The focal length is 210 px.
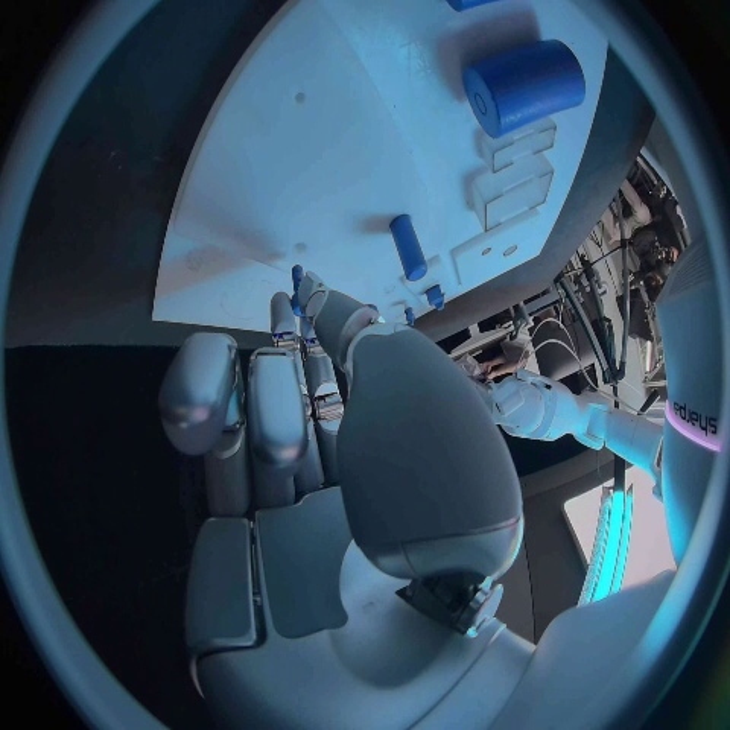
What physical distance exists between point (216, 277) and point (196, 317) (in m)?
0.055

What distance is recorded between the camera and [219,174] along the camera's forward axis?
0.237 ft

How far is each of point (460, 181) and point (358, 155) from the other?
8.4 cm

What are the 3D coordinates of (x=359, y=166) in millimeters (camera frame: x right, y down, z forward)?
(0, -93, 99)

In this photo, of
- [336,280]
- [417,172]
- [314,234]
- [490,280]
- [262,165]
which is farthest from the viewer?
[490,280]

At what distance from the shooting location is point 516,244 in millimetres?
211

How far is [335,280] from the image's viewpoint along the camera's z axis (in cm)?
19.6

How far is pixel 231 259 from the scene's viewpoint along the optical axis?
0.406 ft

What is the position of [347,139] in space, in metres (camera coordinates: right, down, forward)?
(-0.006, -0.094, 0.082)

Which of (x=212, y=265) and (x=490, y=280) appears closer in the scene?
(x=212, y=265)

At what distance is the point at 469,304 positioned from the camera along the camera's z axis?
0.425 meters

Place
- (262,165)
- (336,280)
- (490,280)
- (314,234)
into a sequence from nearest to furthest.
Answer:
1. (262,165)
2. (314,234)
3. (336,280)
4. (490,280)

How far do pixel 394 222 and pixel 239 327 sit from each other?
18.3 cm

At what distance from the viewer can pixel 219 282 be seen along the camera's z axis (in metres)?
0.137

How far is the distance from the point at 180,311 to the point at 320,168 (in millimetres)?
154

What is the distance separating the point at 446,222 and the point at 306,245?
126 mm

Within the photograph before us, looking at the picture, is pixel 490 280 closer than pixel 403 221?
No

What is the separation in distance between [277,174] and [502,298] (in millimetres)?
570

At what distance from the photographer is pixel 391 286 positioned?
243mm

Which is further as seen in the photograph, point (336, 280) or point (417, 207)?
point (336, 280)

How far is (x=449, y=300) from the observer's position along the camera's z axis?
0.355 metres

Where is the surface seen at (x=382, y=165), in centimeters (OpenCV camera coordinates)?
(1.4, -9.6, 10.1)

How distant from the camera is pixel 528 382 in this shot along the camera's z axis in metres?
0.315
